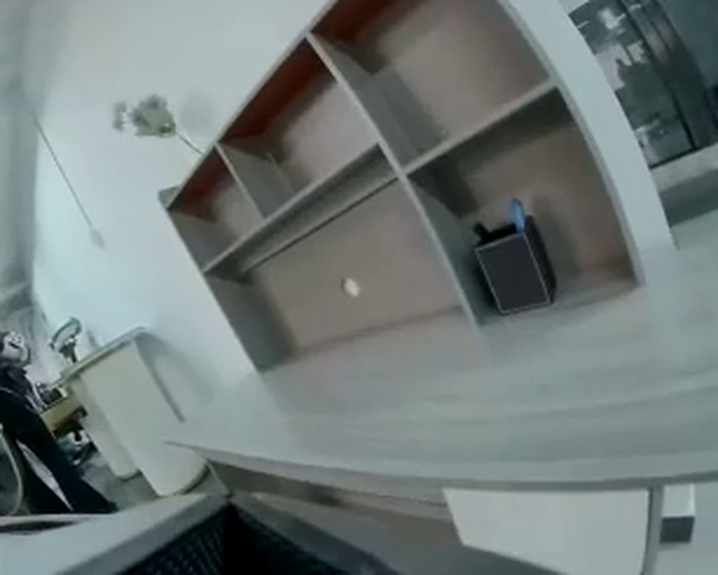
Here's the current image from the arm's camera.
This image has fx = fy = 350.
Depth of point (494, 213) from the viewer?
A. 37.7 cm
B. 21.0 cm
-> A
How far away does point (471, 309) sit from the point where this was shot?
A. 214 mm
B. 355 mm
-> B
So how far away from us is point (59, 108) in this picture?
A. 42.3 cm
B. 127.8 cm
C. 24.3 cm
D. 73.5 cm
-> D
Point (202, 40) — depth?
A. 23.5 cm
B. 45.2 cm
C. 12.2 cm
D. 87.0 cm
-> B
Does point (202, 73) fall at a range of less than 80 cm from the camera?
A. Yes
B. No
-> A
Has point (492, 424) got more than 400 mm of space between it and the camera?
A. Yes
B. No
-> B
